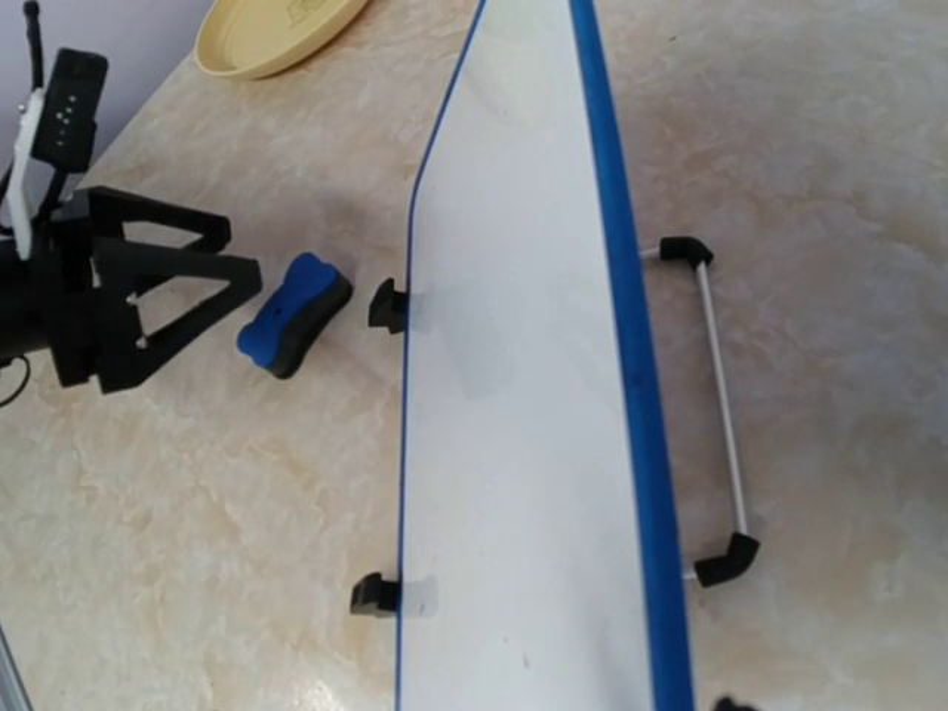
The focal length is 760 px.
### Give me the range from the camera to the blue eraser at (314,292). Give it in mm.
Roughly 415 mm.

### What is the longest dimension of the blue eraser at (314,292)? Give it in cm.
Roughly 6.9 cm.

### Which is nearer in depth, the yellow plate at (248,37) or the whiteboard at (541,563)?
The whiteboard.

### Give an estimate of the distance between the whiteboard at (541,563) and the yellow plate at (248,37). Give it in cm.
Roughly 60.7 cm.

